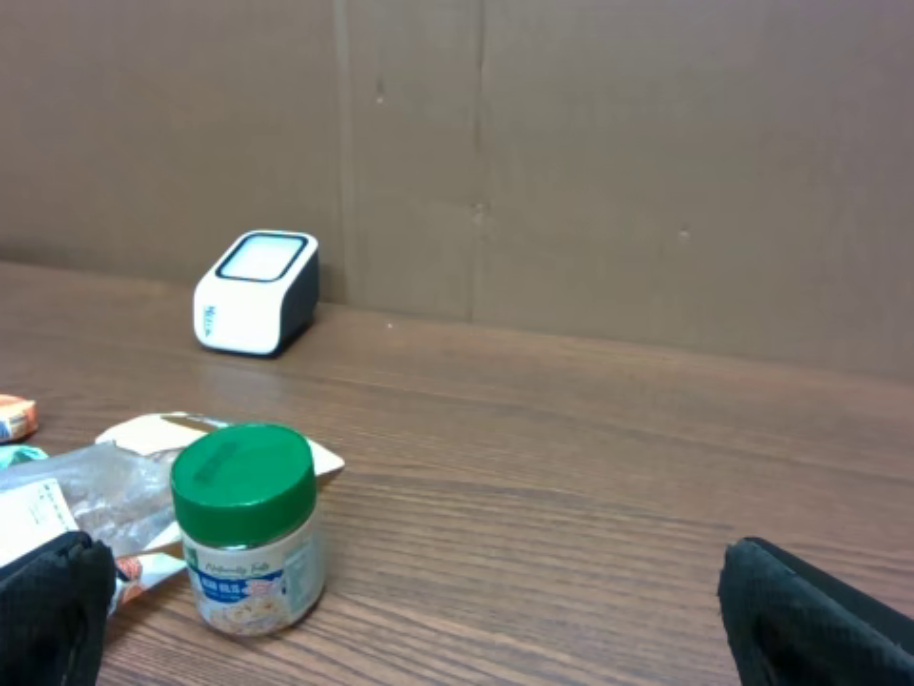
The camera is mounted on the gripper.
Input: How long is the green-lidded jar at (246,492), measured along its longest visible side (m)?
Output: 0.100m end to end.
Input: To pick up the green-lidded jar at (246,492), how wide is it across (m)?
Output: It measures about 0.060m.
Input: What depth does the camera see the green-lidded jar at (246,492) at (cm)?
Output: Around 27.4cm.
